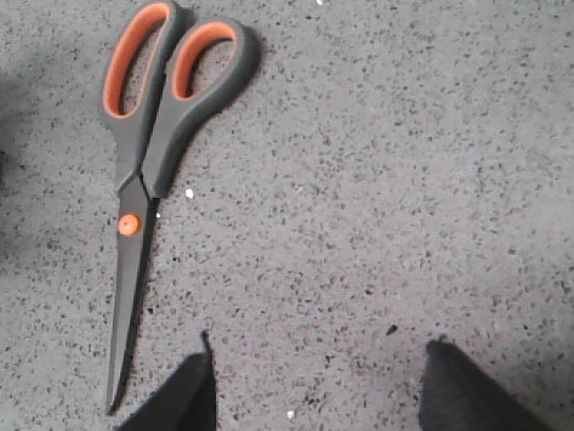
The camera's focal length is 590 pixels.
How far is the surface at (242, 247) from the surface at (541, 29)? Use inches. 6.1 in.
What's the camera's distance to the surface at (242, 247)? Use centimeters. 25.6 cm.
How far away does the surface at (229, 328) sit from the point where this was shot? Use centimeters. 24.4 cm.
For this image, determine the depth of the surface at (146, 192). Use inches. 10.9 in.
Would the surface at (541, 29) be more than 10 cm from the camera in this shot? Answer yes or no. Yes.
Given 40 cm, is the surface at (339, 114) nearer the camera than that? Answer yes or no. Yes.
